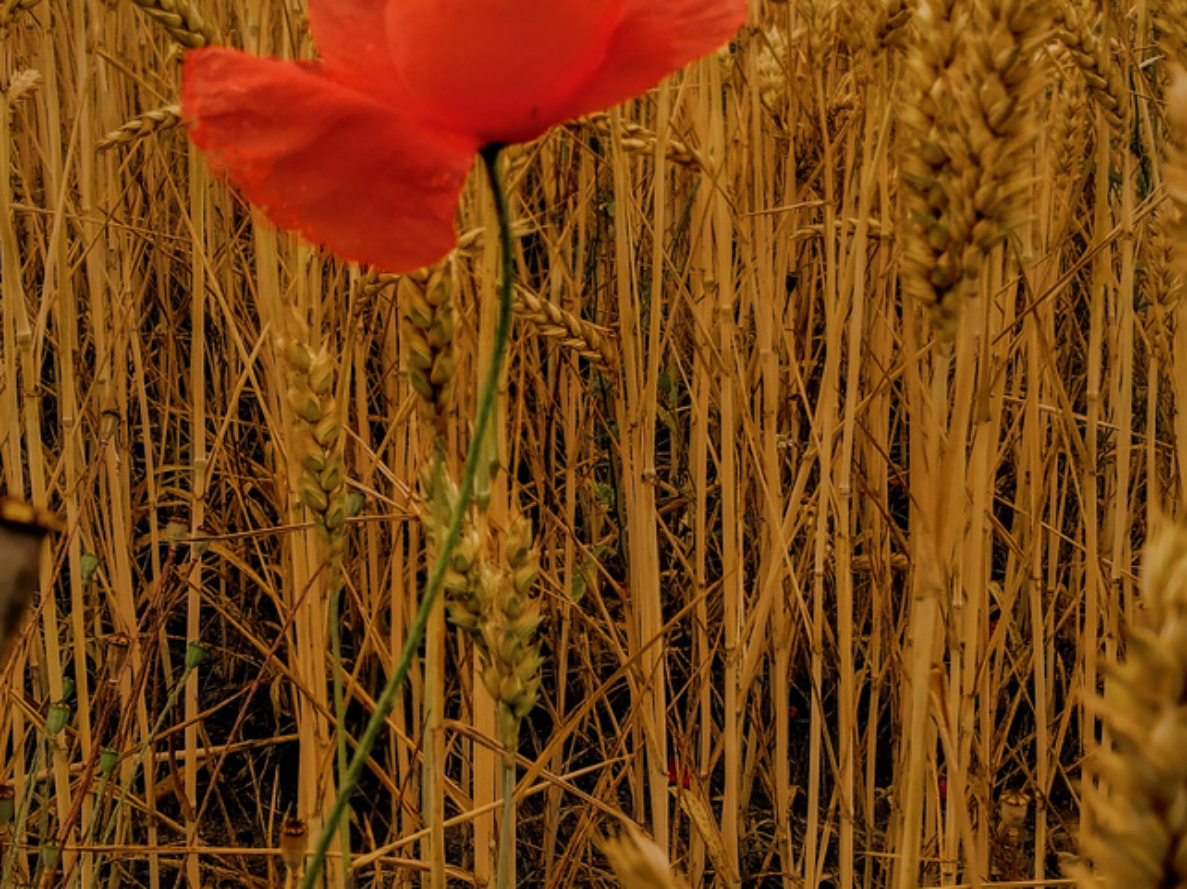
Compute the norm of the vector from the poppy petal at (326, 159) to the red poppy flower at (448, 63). roughly 2.8 cm
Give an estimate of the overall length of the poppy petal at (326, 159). roughly 4.6 cm
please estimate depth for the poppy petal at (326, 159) roughly 28.6 cm
